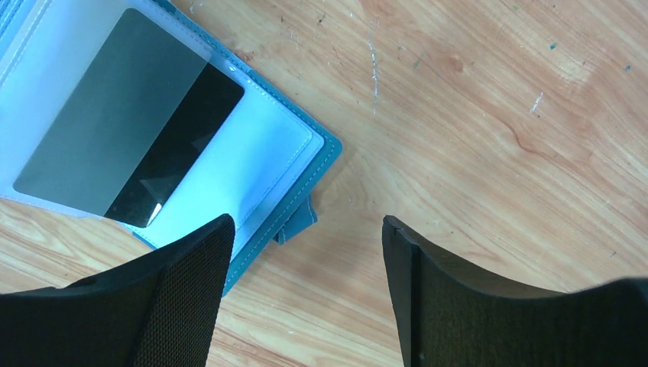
The point at (378, 274) and the point at (53, 105): which one is nearer to the camera? Answer in JSON. Answer: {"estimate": "point at (53, 105)"}
For this image, determine the depth of the point at (315, 157). Measure in millimeters. Answer in JSON. Answer: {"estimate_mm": 157}
For the log: distance between the point at (53, 105) and the point at (378, 274) in millimeters? Answer in JSON. Answer: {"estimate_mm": 173}
From where the camera is, is the point at (510, 224) the more distant one compared to the point at (134, 264)? Answer in JSON. Answer: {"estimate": true}
How far is it from the point at (315, 157) over to the point at (134, 264) in millimeters? Answer in JSON. Answer: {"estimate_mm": 90}
